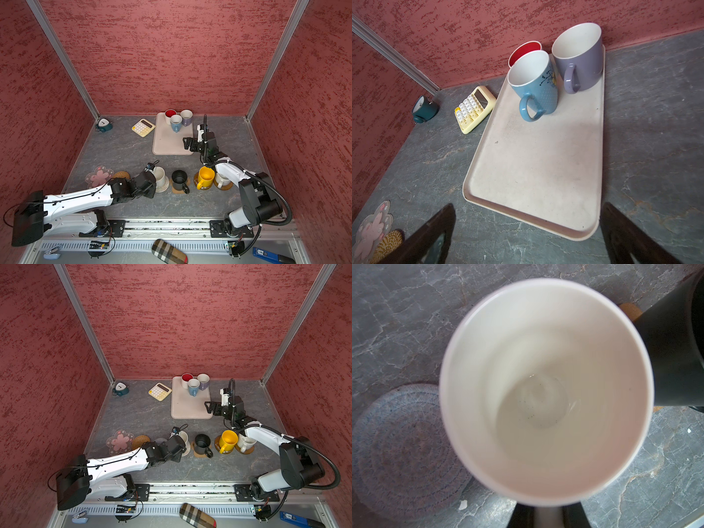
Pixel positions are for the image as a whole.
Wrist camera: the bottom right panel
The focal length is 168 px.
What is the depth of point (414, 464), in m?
0.146
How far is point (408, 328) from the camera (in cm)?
16.2
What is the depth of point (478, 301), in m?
0.175
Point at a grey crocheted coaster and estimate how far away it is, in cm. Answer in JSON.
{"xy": [401, 454], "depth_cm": 14.5}
